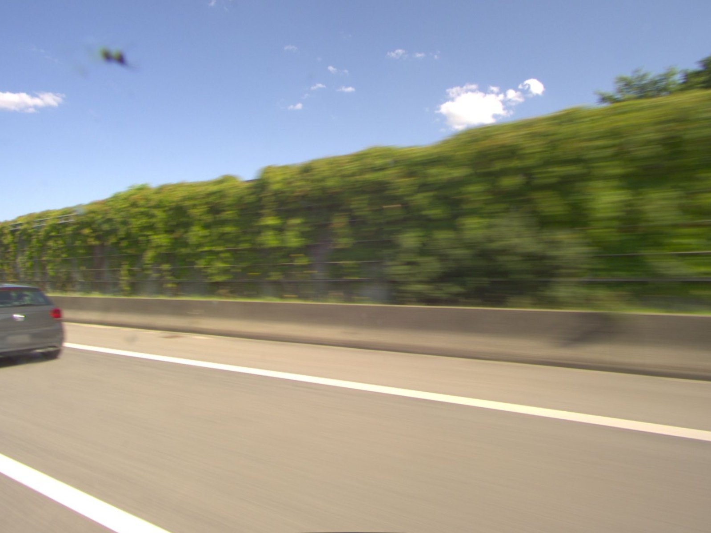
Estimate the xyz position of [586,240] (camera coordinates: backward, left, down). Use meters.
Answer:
(-8.60, -4.51, -0.49)

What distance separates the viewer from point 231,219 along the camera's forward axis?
542 inches

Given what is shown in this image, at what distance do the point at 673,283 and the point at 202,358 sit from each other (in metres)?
8.77

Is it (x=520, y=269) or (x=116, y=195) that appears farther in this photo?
(x=116, y=195)

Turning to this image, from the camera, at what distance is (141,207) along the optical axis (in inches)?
625

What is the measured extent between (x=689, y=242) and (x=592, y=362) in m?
3.01

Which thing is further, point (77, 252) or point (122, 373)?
point (77, 252)

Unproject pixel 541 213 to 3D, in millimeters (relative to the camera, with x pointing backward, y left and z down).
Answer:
(-9062, -3819, -1042)

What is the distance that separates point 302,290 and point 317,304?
8.85 feet

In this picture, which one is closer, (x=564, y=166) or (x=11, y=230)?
(x=564, y=166)

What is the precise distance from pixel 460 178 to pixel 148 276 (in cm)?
1233

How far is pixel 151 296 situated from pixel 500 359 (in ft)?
43.4

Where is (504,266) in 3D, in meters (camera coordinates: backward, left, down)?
(-9.21, -3.13, 0.01)

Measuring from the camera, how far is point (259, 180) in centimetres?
1292

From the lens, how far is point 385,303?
36.5 ft

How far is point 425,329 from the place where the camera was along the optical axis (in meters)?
8.57

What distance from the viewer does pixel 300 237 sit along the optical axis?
12256mm

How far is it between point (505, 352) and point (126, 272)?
1480cm

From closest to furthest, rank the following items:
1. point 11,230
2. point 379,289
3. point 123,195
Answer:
point 379,289 → point 123,195 → point 11,230

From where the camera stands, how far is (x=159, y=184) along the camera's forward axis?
15.6m

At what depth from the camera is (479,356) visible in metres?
7.84

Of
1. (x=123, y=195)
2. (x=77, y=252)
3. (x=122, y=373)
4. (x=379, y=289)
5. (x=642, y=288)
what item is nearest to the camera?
(x=122, y=373)

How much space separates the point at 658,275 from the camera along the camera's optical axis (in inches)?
315
